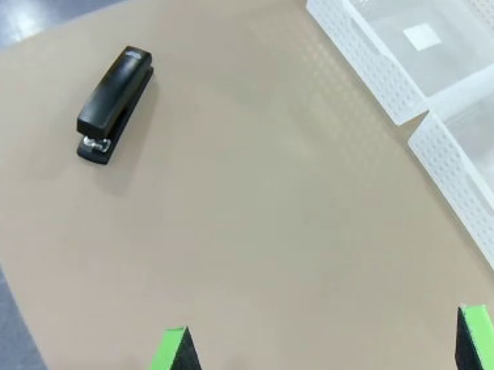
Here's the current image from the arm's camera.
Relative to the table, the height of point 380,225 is 0.0 inches.
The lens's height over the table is 16.6 inches.
